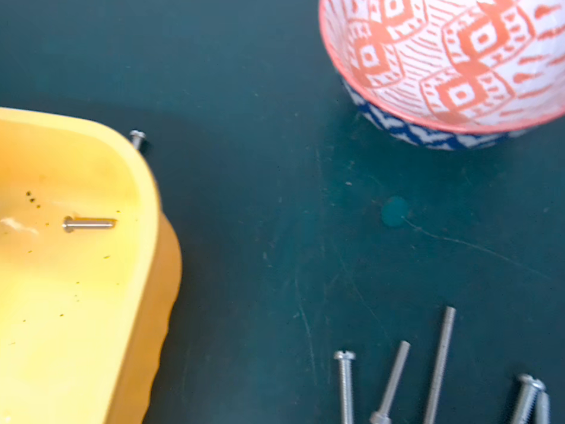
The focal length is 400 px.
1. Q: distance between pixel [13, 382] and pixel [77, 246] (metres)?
~0.072 m
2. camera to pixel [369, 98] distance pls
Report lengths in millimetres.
~164 mm
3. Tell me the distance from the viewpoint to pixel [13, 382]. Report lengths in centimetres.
~18.2 cm
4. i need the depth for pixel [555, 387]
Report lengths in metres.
~0.177 m
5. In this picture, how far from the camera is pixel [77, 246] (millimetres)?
~209 mm
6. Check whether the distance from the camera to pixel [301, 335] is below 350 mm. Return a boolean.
true
